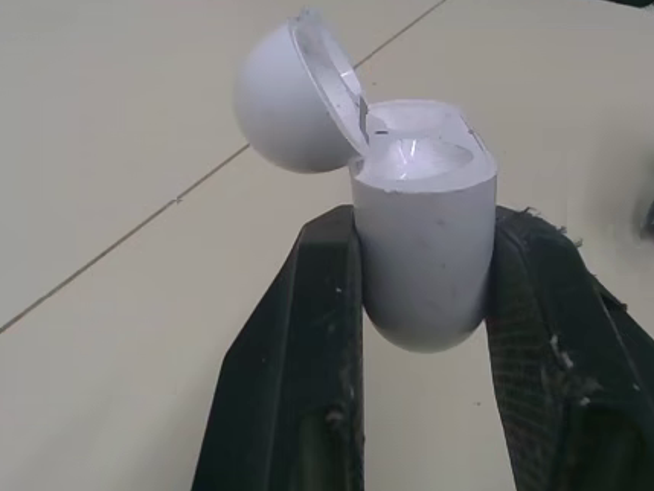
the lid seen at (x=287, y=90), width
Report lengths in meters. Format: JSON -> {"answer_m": 0.019}
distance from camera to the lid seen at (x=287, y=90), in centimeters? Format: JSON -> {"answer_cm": 7.9}
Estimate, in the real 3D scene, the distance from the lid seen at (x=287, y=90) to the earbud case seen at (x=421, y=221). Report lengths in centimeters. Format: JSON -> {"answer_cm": 2.4}
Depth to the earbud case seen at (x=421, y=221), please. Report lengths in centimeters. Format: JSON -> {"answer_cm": 7.5}
